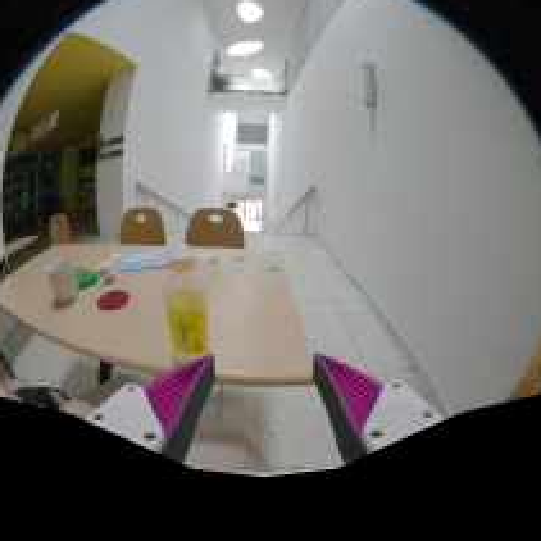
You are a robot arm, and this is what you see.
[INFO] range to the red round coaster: 0.4 meters
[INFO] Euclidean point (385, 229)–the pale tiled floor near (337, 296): 0.8 meters
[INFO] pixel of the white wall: (414, 167)
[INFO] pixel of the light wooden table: (247, 334)
